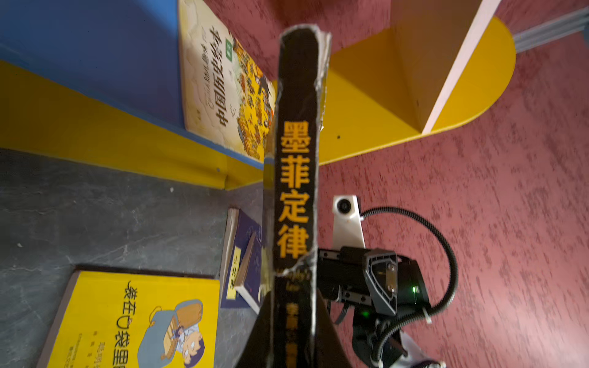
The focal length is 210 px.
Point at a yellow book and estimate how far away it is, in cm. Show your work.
Pixel: (129, 320)
Edge pixels: (55, 319), (217, 319)
Size in pixels = 217 - 55 = 162 px
True size ≈ 20.6 cm
Depth = focal length * true size / size in pixels = 210 * 20.6 / 162 = 26.7 cm
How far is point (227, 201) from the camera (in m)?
0.47
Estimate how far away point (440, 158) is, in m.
0.66
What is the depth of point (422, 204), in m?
0.66
